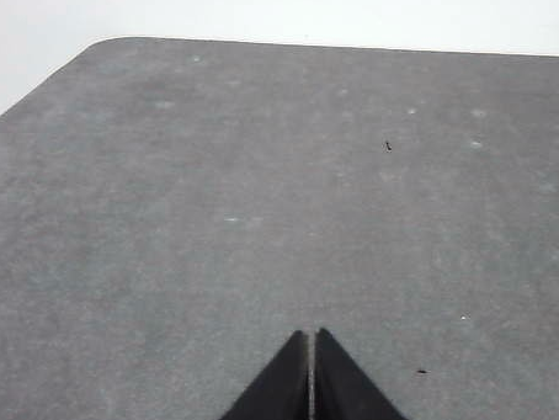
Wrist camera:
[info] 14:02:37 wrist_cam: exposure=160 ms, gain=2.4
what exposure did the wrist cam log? 160 ms
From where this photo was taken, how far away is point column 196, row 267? 13.1 inches
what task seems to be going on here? no clear task is going on, the gripper is just over a mostly bare surface.
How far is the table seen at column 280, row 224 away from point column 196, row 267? 2.6 inches
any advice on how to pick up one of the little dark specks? pinch it gently with the fingertips
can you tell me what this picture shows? a dark two-fingered gripper points at a scuffed grey surface with a few tiny dark and light specks on it, and there's a white area behind it.
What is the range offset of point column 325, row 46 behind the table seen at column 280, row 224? 13.4 inches
